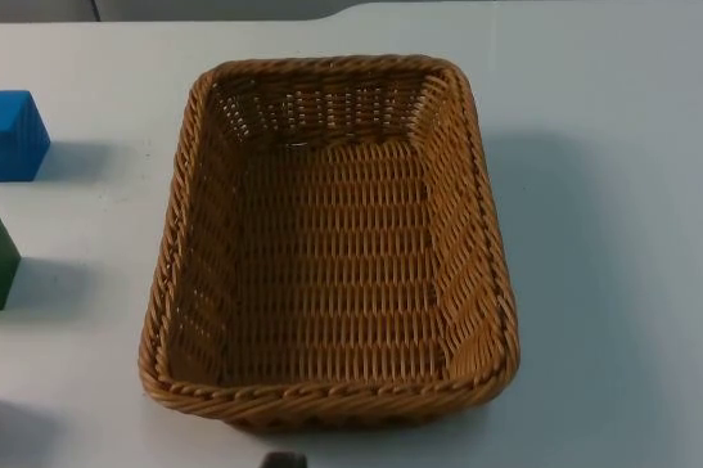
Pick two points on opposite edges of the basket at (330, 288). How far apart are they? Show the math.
True size ≈ 19.7 cm
Opposite edges: (160, 248), (498, 236)
Apparent size = sqrt((498 - 160)^2 + (248 - 236)^2) = 338 px
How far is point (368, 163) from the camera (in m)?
0.591
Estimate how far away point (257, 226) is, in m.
0.552
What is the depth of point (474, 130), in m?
0.514
